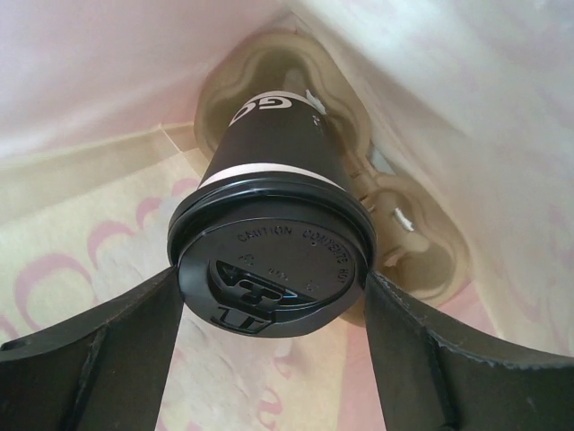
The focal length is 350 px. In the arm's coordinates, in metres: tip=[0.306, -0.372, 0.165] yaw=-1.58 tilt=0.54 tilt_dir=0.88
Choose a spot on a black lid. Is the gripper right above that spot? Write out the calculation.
Black lid: at (272, 250)
Where the gripper would land: (273, 276)
Offset right in the picture ≈ 0.006 m
Offset up in the picture ≈ 0.022 m
Picture right, in the arm's axes = (cos(yaw), sin(yaw)) = (cos(-1.58), sin(-1.58)) = (-0.009, -1.000)
Picture up, in the arm's axes = (-sin(yaw), cos(yaw)) = (1.000, -0.009)
Move = offset right × picture right + offset up × picture up = 0.006 × (-0.009, -1.000) + 0.022 × (1.000, -0.009) = (0.022, -0.006) m
Target = tip + move = (0.306, -0.372) + (0.022, -0.006) = (0.328, -0.378) m
Length of the move = √(0.022² + (-0.006)²) = 0.023 m
Lined up (within 0.02 m)? 0.023 ≥ 0.02, so no
